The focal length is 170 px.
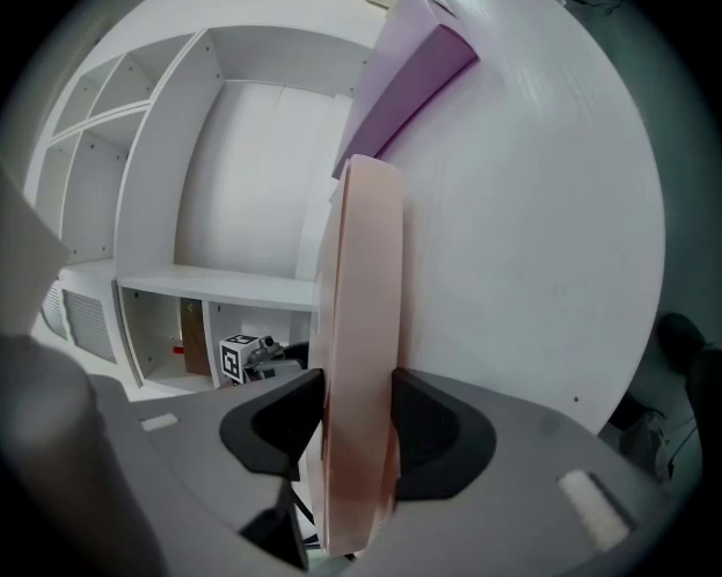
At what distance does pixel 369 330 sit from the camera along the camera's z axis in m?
0.090

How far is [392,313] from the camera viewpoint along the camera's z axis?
94 millimetres

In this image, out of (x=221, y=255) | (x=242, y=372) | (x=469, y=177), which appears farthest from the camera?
(x=221, y=255)

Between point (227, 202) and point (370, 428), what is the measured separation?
26.14 inches

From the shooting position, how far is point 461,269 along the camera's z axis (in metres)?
0.076

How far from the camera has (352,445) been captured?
0.258ft

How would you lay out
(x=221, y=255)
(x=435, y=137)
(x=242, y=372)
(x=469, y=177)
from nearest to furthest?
(x=469, y=177)
(x=435, y=137)
(x=242, y=372)
(x=221, y=255)

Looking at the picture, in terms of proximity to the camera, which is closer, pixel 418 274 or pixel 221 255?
pixel 418 274

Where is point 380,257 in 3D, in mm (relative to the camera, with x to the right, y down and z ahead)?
(11, -17, 94)

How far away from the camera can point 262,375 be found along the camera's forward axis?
24.7 centimetres

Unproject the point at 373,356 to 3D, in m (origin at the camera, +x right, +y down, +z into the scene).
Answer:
(0.007, 0.036, 0.089)

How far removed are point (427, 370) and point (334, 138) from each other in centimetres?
67.6

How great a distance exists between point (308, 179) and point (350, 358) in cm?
60.0

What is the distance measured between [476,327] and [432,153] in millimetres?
115

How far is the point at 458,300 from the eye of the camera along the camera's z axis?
7.6 centimetres

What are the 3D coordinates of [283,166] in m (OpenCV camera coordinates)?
(-0.252, -0.396, 0.469)

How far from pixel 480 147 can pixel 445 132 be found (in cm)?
3.9

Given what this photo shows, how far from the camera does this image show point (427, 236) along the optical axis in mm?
100

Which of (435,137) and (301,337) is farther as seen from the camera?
(301,337)

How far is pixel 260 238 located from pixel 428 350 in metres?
0.591

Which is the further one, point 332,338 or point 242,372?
point 242,372

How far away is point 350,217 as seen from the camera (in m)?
0.092

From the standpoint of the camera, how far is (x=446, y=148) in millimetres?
86
